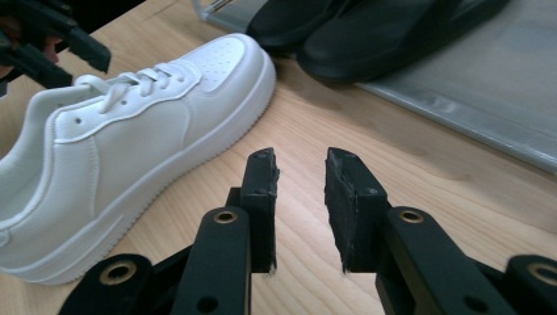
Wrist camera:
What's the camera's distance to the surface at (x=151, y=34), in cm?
About 44.0 centimetres.
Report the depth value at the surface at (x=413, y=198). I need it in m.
About 0.202 metres.
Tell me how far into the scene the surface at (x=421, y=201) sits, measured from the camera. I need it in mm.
About 200 millimetres.
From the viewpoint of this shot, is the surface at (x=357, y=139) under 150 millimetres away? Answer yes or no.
No.
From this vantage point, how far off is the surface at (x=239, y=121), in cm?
About 26.0 centimetres.
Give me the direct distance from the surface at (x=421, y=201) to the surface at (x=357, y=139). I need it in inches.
About 2.8 inches.
